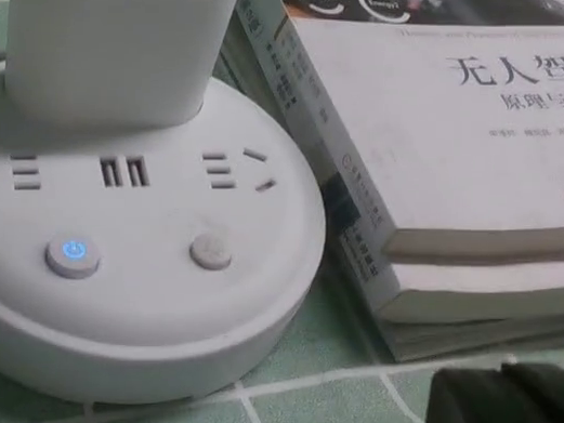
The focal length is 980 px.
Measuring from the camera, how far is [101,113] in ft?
1.02

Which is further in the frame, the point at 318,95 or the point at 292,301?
the point at 318,95

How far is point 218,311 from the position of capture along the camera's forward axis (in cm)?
28.3

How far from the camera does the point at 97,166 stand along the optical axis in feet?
1.01

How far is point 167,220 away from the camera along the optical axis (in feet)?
0.98

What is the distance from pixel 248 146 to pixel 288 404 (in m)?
0.09

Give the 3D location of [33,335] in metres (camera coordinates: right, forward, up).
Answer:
(-0.068, 0.265, -0.035)

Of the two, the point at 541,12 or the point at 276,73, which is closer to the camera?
the point at 276,73

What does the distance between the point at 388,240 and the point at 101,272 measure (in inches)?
3.60

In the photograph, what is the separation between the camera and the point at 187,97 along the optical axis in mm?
320

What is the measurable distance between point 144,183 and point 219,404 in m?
0.07

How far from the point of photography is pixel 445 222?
0.32 metres

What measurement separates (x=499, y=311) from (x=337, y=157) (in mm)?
72

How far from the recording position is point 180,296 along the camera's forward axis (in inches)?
11.08

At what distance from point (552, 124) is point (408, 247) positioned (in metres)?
0.09

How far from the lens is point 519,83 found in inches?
15.11

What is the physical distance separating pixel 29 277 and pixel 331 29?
0.16 m

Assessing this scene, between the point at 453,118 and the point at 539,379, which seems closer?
the point at 539,379

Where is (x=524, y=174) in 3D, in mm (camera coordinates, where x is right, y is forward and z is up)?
(80, 347, 13)

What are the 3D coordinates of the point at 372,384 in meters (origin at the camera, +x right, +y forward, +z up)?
(0.028, 0.317, -0.054)

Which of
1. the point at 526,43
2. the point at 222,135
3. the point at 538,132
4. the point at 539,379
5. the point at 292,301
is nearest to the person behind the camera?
the point at 539,379

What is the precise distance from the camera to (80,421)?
28.2cm

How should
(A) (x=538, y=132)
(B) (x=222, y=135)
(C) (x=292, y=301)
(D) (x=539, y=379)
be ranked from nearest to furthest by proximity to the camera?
1. (D) (x=539, y=379)
2. (C) (x=292, y=301)
3. (B) (x=222, y=135)
4. (A) (x=538, y=132)
